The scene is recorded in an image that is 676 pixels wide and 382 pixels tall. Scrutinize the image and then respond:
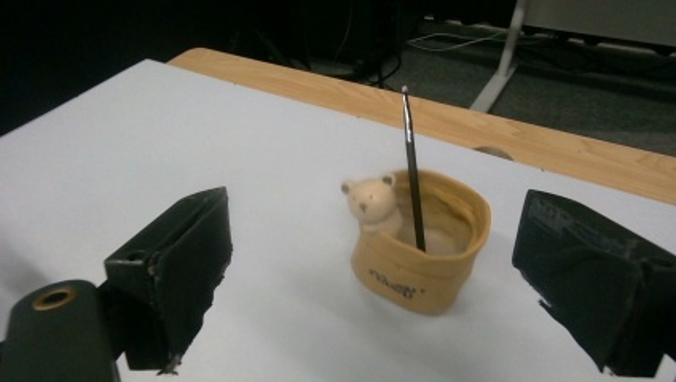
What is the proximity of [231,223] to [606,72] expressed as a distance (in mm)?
1923

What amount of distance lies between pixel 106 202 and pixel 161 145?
9.1cm

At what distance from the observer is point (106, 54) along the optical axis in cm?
105.7

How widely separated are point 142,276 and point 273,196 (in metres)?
0.27

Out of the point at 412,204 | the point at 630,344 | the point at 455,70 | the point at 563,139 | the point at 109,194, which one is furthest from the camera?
the point at 455,70

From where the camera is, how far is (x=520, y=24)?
1396mm

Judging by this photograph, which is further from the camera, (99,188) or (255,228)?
(99,188)

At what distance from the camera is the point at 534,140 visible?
1.279 feet

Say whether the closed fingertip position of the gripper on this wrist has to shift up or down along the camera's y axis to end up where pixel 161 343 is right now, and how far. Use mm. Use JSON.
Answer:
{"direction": "down", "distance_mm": 21}

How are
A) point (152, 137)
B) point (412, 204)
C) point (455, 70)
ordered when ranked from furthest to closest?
1. point (455, 70)
2. point (152, 137)
3. point (412, 204)

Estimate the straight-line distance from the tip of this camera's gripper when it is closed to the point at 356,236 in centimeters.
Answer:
18.5

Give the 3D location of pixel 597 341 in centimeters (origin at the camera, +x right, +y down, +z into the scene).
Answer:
(5.4, 3.1, 7.1)

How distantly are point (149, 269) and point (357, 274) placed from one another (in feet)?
0.68

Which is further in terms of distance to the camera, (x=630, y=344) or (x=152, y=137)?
(x=152, y=137)

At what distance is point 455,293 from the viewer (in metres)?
0.23

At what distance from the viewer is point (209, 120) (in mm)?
432

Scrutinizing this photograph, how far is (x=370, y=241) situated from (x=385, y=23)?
1645mm

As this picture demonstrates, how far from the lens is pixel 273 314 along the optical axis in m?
0.25

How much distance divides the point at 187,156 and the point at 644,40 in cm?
161.4

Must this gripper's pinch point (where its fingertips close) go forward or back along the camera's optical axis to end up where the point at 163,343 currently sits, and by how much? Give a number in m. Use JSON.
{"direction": "back", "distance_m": 0.045}

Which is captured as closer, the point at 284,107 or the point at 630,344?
the point at 630,344

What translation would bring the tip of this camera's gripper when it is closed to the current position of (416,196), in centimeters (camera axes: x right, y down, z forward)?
(4.4, -0.5, 11.7)

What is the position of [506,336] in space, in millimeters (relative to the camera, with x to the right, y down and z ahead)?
(113, 97, 229)

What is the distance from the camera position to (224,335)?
246mm

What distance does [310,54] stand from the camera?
1567 mm

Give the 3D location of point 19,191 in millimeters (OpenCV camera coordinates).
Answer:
(-337, 0, 365)

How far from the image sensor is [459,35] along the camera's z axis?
6.363 feet
